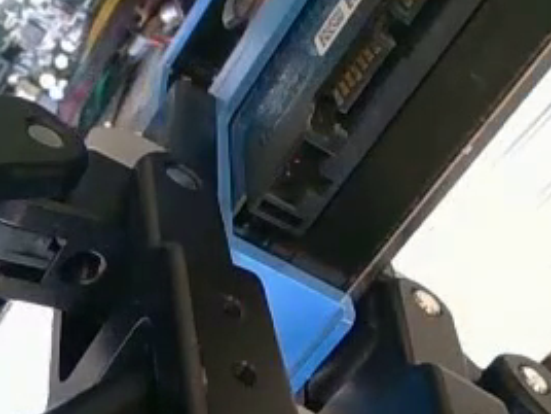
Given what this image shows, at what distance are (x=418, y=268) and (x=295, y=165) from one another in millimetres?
448

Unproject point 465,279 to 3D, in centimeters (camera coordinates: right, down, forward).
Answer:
(12.9, 4.9, 56.2)

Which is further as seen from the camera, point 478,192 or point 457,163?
point 478,192

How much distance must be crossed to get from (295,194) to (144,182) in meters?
0.024

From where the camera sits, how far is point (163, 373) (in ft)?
0.267

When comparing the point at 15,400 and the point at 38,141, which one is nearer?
the point at 38,141

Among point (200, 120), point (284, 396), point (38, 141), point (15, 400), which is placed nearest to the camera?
point (284, 396)

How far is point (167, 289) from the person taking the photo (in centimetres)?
8.8

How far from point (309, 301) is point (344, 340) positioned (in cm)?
1.1

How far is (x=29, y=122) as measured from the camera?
0.106m

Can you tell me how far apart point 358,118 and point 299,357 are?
0.036m

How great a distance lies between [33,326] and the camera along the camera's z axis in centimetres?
36.9

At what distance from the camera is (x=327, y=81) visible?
0.119 meters

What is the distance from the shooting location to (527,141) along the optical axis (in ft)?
1.666

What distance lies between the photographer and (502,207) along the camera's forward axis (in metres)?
0.532

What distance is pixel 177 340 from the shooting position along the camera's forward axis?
0.082 meters

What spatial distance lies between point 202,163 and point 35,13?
344mm

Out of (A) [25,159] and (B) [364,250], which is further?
(B) [364,250]

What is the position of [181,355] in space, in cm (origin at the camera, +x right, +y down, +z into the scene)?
(-0.9, 1.5, 8.0)

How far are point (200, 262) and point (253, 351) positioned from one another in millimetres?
14

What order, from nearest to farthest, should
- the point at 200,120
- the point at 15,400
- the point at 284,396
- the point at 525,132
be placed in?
1. the point at 284,396
2. the point at 200,120
3. the point at 15,400
4. the point at 525,132

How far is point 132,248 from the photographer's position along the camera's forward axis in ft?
0.336

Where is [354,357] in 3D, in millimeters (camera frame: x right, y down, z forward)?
(12, 22, 121)
